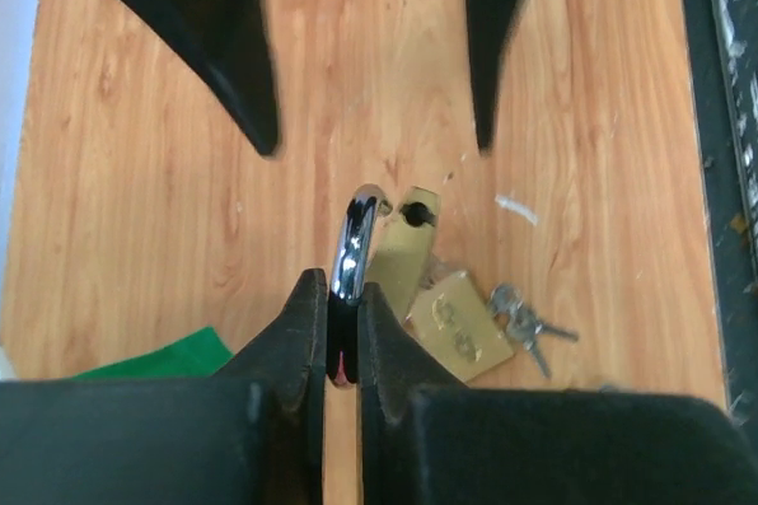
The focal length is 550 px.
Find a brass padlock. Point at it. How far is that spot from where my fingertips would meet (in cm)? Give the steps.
Where the fingertips would meet: pixel (344, 289), depth ≈ 14.9 cm
Brass padlock: pixel (462, 338), depth ≈ 36.6 cm
Ahead = object depth − fingertip depth = 36.6 − 14.9 = 21.7 cm
Right of the fingertips ≈ 7.8 cm
Down from the fingertips ≈ 6.0 cm
Distance = √(ahead² + right² + down²) = √(21.7² + 7.8² + 6.0²) = 23.8 cm
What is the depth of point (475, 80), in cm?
14.6
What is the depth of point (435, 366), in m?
0.086
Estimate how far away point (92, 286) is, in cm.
56.6
